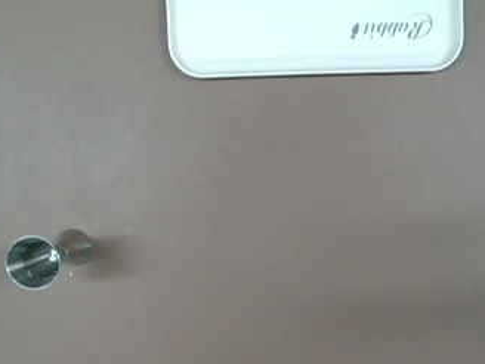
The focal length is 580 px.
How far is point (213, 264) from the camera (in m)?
0.621
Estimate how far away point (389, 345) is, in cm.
64.0
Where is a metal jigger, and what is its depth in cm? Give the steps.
Pixel: (36, 258)
Edges: (47, 238), (53, 281)
Apparent size = sqrt((53 - 47)**2 + (281 - 238)**2) = 43 px
Real size ~ 4.1 cm
Depth = focal length * real size / apparent size = 580 * 4.1 / 43 = 55.3 cm
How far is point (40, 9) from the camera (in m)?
0.585
